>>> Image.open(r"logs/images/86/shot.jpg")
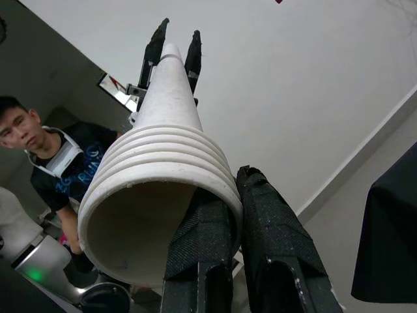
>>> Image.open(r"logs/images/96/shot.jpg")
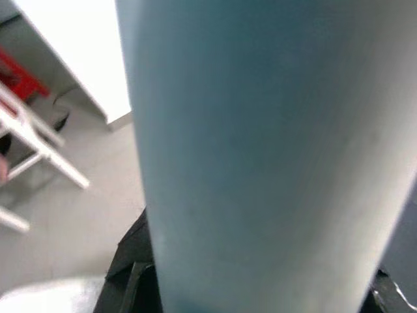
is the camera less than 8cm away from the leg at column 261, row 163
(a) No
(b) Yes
b
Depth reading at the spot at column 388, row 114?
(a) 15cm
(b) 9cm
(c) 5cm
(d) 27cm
c
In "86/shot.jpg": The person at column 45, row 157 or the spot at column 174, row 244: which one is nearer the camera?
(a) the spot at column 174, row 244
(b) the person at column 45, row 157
a
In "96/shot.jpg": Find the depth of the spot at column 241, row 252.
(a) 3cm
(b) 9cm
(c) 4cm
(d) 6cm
d
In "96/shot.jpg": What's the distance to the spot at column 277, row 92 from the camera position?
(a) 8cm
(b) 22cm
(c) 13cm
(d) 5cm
d
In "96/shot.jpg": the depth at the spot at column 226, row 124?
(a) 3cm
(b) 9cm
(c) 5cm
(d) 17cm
c
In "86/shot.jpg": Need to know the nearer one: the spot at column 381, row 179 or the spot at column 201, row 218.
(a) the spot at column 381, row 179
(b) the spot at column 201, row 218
b
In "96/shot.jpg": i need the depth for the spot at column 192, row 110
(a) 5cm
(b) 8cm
a
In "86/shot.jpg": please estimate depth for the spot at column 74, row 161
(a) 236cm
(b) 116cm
b
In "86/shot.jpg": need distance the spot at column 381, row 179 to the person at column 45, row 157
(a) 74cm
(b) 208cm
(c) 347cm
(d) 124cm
d
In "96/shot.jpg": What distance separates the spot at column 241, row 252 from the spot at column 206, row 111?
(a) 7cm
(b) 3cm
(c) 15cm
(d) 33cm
b
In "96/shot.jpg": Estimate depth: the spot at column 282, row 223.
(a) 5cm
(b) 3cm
a
